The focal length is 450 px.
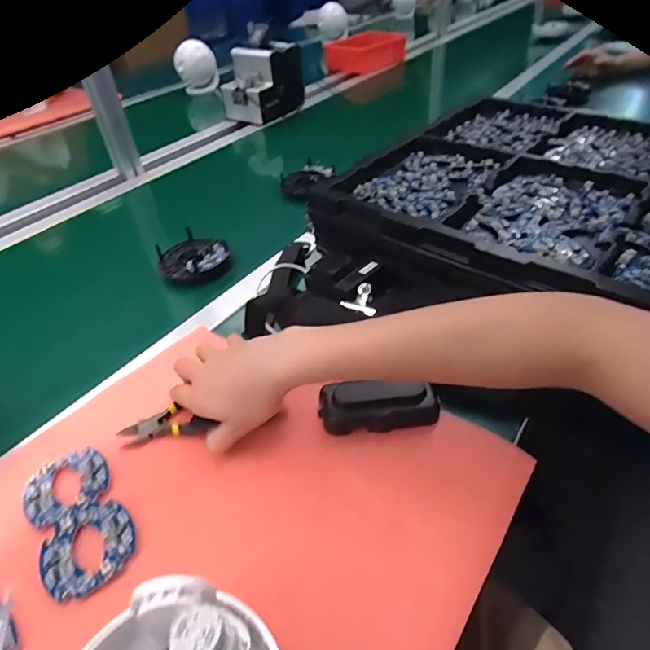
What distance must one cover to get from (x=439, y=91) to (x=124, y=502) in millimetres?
2050

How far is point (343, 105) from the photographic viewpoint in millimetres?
1203

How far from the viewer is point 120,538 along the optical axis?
345mm

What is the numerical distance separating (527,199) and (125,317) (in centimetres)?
87.7

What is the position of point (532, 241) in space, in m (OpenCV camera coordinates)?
(0.230, -0.093, 0.503)

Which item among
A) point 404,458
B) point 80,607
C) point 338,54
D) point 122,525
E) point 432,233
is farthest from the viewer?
point 338,54

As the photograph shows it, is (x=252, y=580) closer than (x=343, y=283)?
Yes

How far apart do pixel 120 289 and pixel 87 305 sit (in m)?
0.076

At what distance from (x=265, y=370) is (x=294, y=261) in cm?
27.4

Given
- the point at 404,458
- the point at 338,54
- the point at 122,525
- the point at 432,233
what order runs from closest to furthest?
the point at 122,525
the point at 404,458
the point at 432,233
the point at 338,54

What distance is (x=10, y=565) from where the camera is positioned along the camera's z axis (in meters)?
0.335

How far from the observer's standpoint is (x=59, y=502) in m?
0.371

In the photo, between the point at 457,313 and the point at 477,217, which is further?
the point at 477,217

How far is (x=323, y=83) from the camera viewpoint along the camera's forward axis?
4.331 ft

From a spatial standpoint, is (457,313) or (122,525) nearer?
(457,313)

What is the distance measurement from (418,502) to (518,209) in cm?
38.1

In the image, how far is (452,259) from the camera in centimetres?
49.6

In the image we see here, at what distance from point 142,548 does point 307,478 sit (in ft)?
0.448

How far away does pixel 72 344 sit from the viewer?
100.7 cm

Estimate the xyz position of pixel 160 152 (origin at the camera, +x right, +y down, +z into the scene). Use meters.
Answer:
(-0.473, -0.496, 1.305)

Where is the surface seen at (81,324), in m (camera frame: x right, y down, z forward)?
(-0.541, -0.001, 1.009)

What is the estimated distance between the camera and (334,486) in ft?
1.280

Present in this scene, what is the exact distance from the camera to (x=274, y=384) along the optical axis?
0.356m
